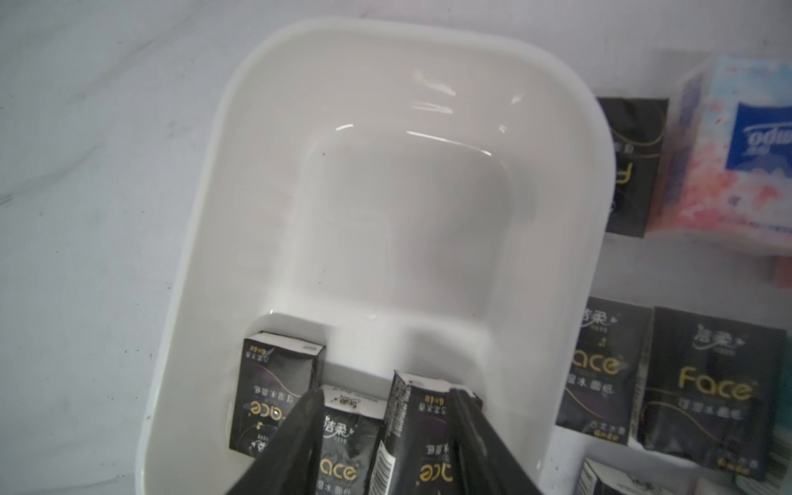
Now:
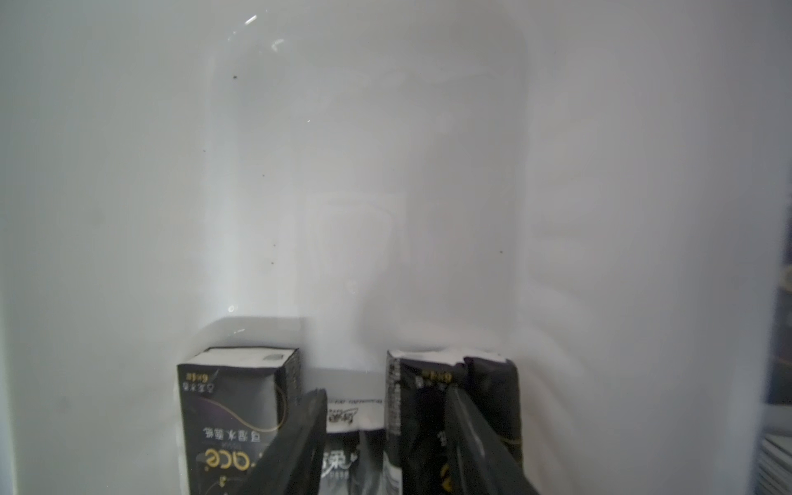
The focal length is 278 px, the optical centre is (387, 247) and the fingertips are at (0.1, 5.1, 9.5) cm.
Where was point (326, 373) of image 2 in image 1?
[341, 369]
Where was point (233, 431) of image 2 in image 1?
[275, 392]
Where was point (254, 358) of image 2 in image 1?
[297, 345]
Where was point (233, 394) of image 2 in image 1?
[281, 367]
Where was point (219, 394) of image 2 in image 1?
[271, 365]
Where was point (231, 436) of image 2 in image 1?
[273, 395]
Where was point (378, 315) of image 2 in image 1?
[385, 339]
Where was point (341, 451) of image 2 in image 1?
[345, 424]
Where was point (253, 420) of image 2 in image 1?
[291, 387]
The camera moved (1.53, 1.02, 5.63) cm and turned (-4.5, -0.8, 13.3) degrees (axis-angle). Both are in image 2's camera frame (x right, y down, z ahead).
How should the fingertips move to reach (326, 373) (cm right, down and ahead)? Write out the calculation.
Same point in image 1: (341, 369)
Lens distortion: small, but non-square pixels can throw off triangulation
Depth by eye ~ 12.5 cm
Right of the camera ~ -2.7 cm
Down from the camera ~ 5.3 cm
Offset = (right, down, depth) - fingertips = (-2.7, 5.3, 12.5) - (0.1, 5.1, 9.5) = (-2.8, 0.2, 3.0) cm
Between the fingers? no
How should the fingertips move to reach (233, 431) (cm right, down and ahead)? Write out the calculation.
Same point in image 1: (275, 392)
Lens distortion: small
Without the rotation = (275, 392) rotated by (4.5, 0.8, -13.3) degrees = (316, 385)
Shift in x = 316 - 233 = 83 px
Pixels from centre = 316 - 387 = -71 px
Depth = (focal length * move right - pixels from centre * move ahead) / shift = (278 * 1.53 - (-71) * 5.63) / 83 = (425.34 - (-399.73)) / 83 = 825.07 / 83 = 9.9 cm
Right of the camera ~ -5.5 cm
Down from the camera ~ 6.1 cm
Offset = (right, down, depth) - fingertips = (-5.5, 6.1, 9.9) - (0.1, 5.1, 9.5) = (-5.6, 1.0, 0.4) cm
Between the fingers? no
